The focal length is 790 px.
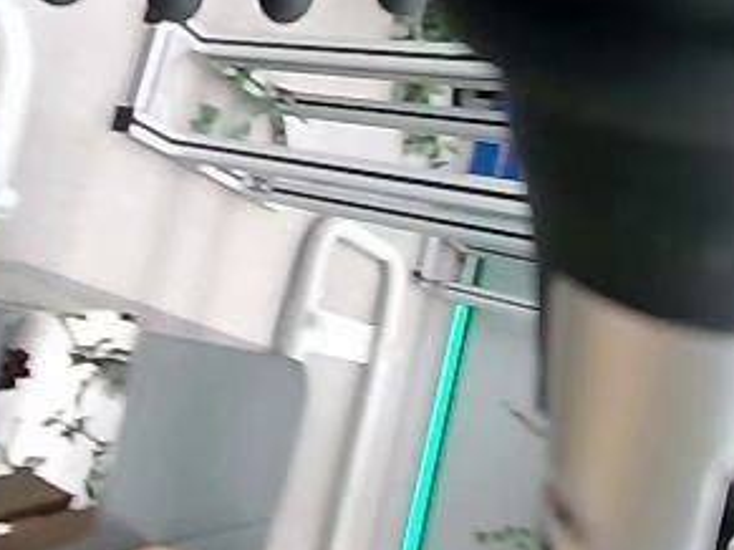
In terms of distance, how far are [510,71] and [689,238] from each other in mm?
20

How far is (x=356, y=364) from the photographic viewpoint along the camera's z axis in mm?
1588

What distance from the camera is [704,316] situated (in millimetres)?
71

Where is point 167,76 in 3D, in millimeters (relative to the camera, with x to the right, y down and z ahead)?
(-288, -286, 1101)

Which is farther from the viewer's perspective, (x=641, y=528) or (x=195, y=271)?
(x=195, y=271)

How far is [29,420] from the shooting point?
0.383 meters

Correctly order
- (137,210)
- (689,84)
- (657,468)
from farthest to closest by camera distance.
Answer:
(137,210), (657,468), (689,84)

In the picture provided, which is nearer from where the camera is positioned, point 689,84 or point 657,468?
point 689,84

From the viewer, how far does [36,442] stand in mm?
392

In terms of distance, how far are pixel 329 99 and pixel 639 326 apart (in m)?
1.262

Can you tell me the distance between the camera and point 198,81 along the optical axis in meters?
1.173

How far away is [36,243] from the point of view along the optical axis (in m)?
0.930

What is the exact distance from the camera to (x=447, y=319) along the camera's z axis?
75.34 inches

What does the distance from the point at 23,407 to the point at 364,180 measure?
654 millimetres

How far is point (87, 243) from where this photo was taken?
1008mm

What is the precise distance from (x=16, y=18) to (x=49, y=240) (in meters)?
0.275

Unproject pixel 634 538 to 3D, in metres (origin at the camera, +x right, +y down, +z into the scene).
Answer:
(0.027, 0.028, 0.089)

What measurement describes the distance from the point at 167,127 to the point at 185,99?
0.315 feet

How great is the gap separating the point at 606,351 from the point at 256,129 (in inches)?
49.44

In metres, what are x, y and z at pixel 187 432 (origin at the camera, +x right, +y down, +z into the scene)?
(-0.123, 0.108, 0.534)

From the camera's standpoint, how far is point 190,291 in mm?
1223

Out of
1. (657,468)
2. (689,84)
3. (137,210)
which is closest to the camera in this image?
(689,84)

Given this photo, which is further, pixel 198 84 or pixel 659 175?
pixel 198 84
